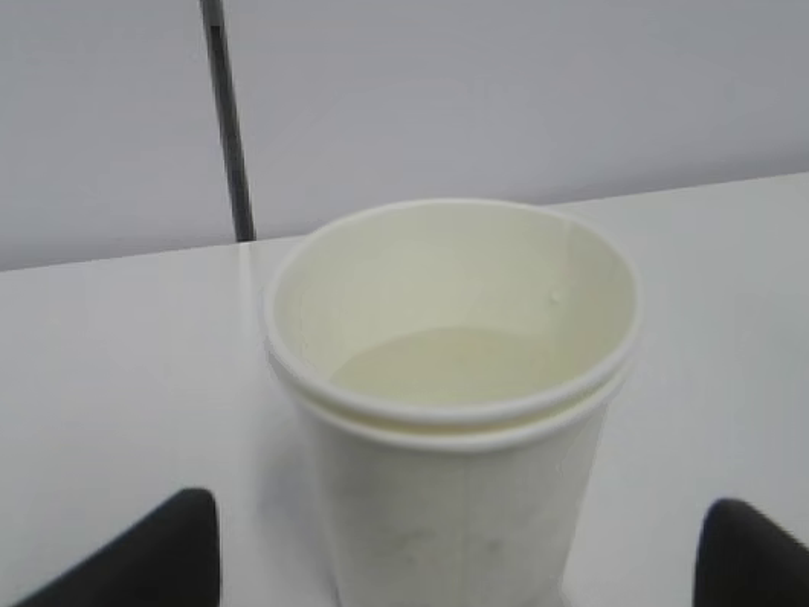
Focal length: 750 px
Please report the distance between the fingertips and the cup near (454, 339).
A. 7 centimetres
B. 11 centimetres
A
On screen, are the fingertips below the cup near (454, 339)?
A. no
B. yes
B
